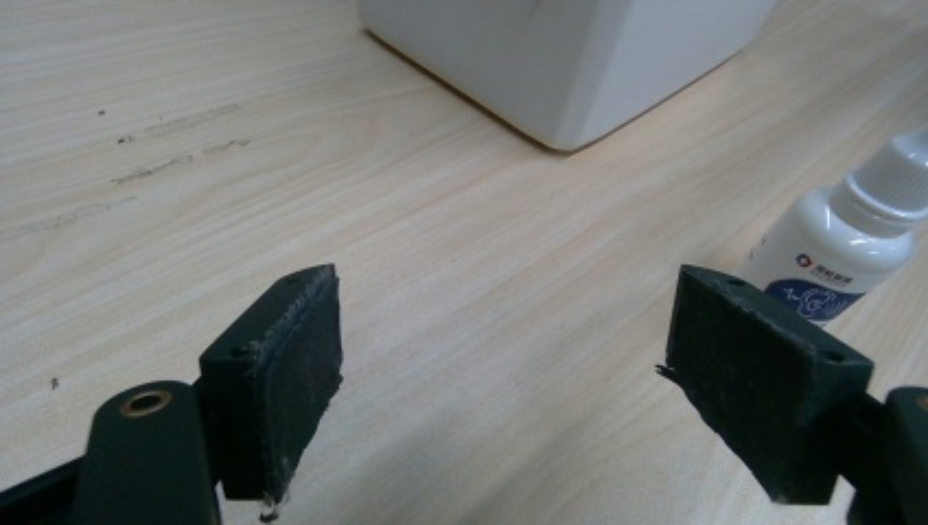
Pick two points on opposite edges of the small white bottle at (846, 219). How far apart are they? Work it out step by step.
True size ≈ 2.7 cm
Edge pixels: (823, 188), (888, 274)
Size in the image = √((888 - 823)² + (274 - 188)²) = 108 px
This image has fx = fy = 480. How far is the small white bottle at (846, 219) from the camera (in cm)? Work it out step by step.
Distance = focal length × true size / size in the image = 480 × 2.7 / 108 = 12.0 cm
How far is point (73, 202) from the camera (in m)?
0.17
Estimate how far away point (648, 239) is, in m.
0.19
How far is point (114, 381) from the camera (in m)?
0.13
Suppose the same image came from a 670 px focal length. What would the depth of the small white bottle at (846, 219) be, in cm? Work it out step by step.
Distance = focal length × true size / size in the image = 670 × 2.7 / 108 = 16.8 cm
